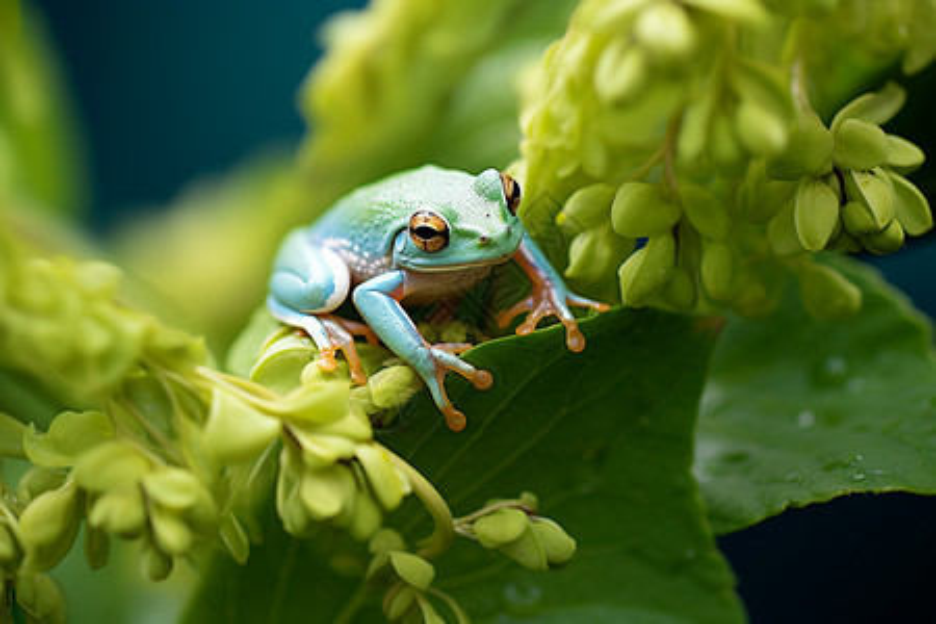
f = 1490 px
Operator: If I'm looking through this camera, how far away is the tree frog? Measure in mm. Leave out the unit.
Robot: 188
